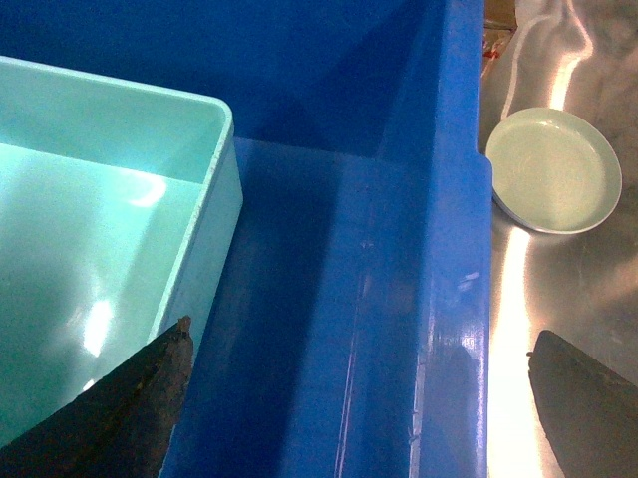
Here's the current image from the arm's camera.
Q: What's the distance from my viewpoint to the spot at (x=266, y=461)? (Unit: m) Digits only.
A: 0.264
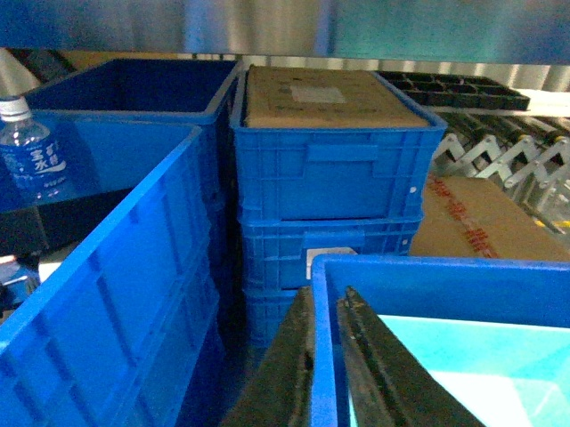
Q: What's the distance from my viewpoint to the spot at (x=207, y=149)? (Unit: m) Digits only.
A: 0.569
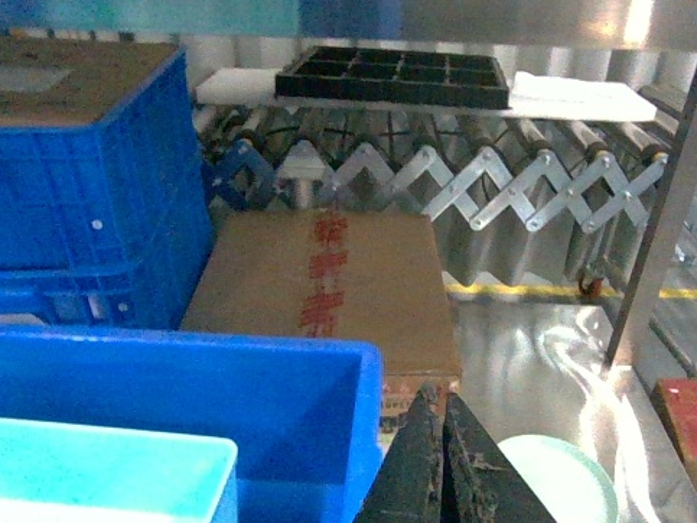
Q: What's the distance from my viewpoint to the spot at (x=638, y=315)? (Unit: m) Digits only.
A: 0.915
